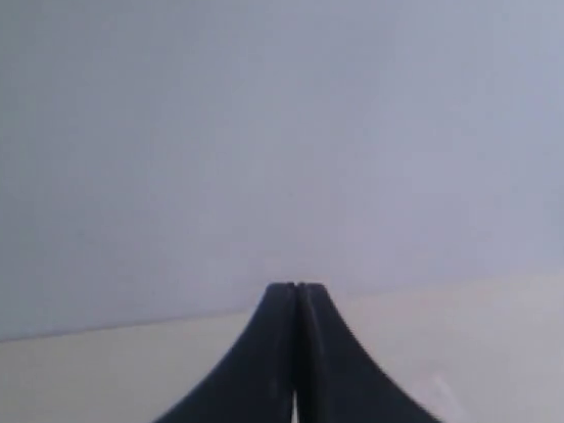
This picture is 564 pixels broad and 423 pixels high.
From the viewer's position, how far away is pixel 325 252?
26.87 inches

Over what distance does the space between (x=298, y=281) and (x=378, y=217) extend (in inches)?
5.52

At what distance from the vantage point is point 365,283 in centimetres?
74.2

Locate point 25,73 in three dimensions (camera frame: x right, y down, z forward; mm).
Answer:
(-223, -120, 442)

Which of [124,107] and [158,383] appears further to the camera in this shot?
[158,383]

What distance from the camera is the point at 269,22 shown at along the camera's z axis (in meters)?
0.502

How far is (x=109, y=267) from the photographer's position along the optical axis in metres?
0.565

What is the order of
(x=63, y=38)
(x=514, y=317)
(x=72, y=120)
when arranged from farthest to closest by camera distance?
(x=514, y=317)
(x=72, y=120)
(x=63, y=38)

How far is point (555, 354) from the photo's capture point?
0.746m

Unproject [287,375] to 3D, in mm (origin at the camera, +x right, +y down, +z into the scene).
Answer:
(1, 27, 84)

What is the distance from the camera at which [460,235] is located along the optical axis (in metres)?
0.777

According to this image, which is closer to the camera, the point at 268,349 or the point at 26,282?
the point at 268,349

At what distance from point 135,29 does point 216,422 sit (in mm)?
455

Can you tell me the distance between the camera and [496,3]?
598mm

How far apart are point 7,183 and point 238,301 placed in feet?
1.003

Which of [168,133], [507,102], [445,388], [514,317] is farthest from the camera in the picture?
[514,317]

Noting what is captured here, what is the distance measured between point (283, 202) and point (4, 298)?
314mm

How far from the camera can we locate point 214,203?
1.896ft

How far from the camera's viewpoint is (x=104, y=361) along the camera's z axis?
0.560 m

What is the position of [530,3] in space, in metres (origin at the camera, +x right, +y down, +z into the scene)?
(0.312, -0.261, 0.617)

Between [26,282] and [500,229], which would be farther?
[500,229]

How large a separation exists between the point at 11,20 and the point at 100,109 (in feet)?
0.331

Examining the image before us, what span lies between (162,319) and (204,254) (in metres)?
0.098
